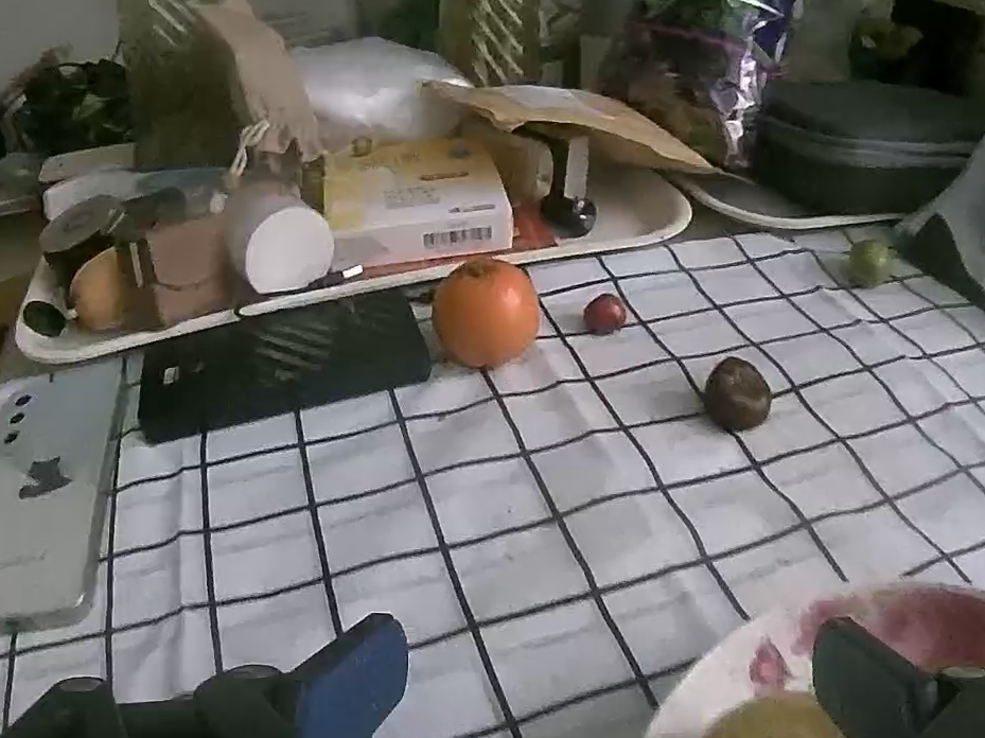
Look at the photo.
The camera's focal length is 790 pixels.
Suppose the small red fruit at (602,313) is rotated so it points at the green fruit at (867,260). Does it then point right or left in the camera's view?
Answer:
right
If motion from the green fruit at (867,260)'s position to the small red fruit at (602,313)'s position continued one more equal step, would it end up to the left or right of the small red fruit at (602,313)?
Answer:
left
